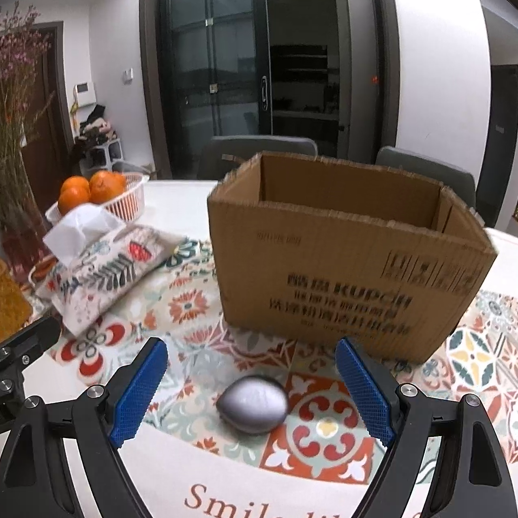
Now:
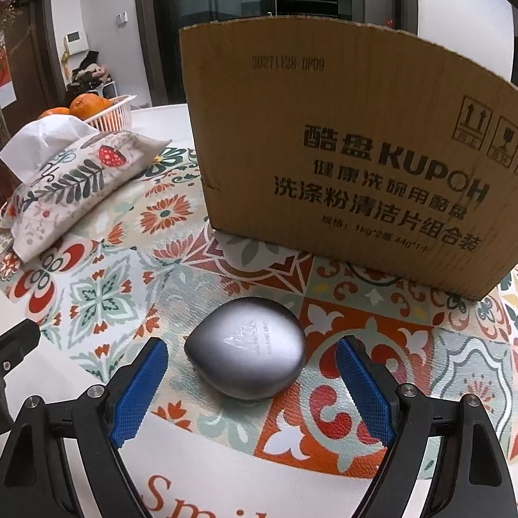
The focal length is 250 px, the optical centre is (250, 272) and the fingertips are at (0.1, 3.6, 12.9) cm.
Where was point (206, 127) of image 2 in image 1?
[226, 267]
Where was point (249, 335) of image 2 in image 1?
[254, 395]
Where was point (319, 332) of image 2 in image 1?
[298, 393]
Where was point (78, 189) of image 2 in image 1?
[115, 279]
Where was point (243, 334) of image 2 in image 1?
[250, 394]
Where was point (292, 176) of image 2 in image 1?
[280, 298]
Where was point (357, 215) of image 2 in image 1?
[323, 320]
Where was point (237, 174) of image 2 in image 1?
[245, 294]
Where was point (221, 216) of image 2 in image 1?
[232, 315]
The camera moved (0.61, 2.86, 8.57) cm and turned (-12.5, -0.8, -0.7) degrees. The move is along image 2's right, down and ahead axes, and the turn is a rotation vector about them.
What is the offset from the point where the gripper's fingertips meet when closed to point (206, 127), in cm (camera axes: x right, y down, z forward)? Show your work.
In image 1: (226, 267)
Lens distortion: too large to triangulate
Estimated depth: about 11.9 cm
Right of the camera: about -2.4 cm
Down from the camera: about -7.9 cm
Offset = (right, down, depth) - fingertips = (-2.4, -7.9, 11.9) - (0.1, 3.6, 12.9) = (-2.5, -11.5, -1.0) cm
If I closed now, would that point be between the fingertips? no
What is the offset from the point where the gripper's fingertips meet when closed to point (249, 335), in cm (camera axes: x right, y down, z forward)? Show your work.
In image 1: (254, 395)
Lens distortion: too large to triangulate
Estimated depth: about 11.2 cm
Right of the camera = (x - centre x) * depth / focal length = (249 - 250) * 11.2 / 250 = 0.0 cm
Down from the camera = (y - centre y) * depth / focal length = (335 - 272) * 11.2 / 250 = 2.8 cm
Offset = (right, down, depth) - fingertips = (0.0, 2.8, 11.2) - (0.1, 3.6, 12.9) = (-0.1, -0.8, -1.7) cm
If I closed now, would that point be between the fingertips? maybe
